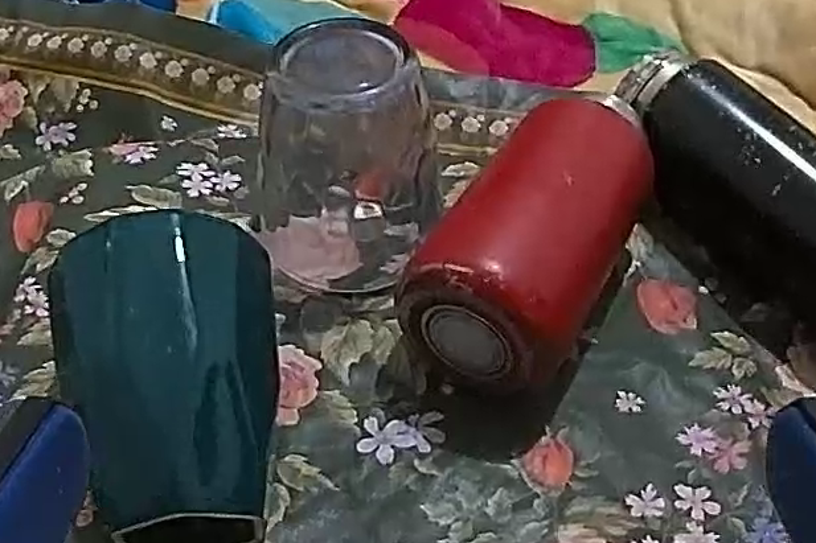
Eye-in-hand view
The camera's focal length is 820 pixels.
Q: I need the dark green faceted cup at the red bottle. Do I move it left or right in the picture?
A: right
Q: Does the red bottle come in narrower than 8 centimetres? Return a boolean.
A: True
